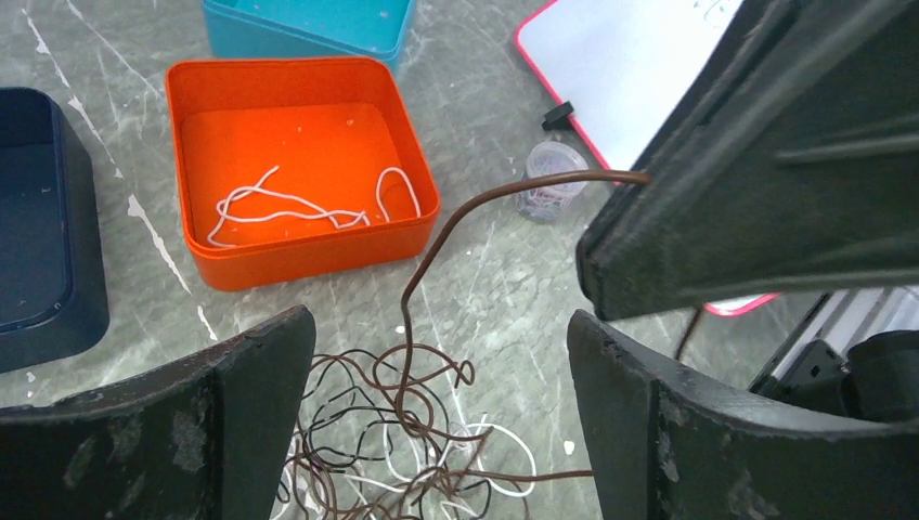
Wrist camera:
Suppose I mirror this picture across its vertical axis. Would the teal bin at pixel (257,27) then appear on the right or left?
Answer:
right
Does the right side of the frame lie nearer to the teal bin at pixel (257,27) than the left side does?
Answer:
no
